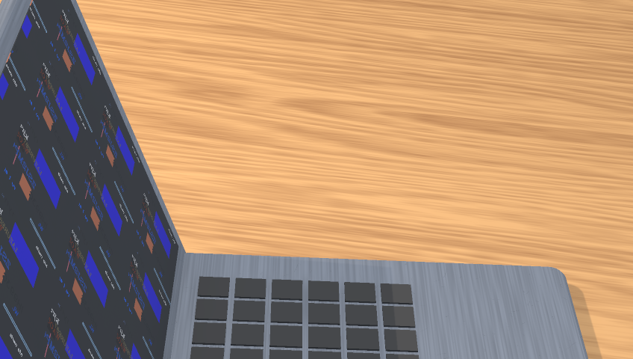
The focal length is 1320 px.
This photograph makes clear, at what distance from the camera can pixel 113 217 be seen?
0.60 m

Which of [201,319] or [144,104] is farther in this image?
[144,104]

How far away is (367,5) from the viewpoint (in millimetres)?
1014

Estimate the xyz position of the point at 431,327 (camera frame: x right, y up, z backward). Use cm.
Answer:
(5.8, -7.5, -66.5)

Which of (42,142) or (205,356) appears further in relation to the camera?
(205,356)

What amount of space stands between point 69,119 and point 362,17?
17.88 inches

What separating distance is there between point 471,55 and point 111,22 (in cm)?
26.4

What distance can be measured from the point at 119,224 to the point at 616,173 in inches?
13.96

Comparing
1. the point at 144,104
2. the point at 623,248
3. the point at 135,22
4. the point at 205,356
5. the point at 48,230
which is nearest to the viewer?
the point at 48,230

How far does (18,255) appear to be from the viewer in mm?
481

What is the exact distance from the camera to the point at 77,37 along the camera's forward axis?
2.022 feet

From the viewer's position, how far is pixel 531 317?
677 mm

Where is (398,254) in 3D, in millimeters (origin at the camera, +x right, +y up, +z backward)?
(46, -42, -738)

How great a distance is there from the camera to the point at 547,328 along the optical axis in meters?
0.67

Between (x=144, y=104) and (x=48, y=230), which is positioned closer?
(x=48, y=230)

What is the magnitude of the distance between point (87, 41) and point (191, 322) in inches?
5.82

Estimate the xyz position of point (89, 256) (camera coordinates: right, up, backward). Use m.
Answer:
(-0.096, -0.033, -0.556)

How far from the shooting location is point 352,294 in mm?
683

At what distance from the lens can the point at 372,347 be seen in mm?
648

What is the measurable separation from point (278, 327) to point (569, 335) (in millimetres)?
147

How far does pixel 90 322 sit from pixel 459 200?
0.31m

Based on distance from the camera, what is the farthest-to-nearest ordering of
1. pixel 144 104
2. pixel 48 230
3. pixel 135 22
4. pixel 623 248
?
pixel 135 22
pixel 144 104
pixel 623 248
pixel 48 230

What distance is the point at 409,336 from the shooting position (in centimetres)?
65.7
